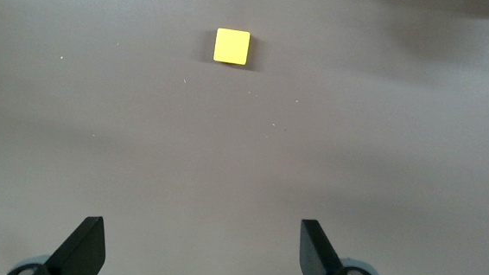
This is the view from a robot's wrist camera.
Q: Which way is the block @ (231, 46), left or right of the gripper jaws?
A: The block @ (231, 46)? right.
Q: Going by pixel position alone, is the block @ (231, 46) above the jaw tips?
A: Yes.
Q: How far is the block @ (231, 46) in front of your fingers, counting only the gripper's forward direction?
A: Looks like 363 millimetres.
